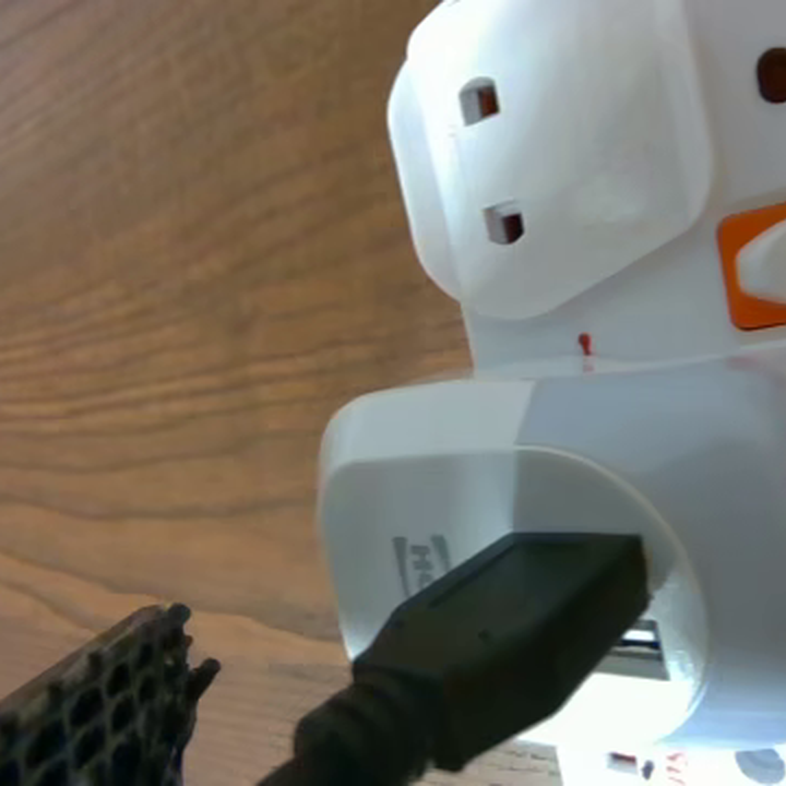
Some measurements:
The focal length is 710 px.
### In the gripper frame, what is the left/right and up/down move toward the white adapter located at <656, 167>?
The alignment correction needed for the white adapter located at <656, 167> in the gripper frame is 1.0 inches to the right and 2.3 inches up.

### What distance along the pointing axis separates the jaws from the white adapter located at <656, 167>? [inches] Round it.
The white adapter located at <656, 167> lies ahead of the gripper tips, along the gripper axis, by 1 inch.

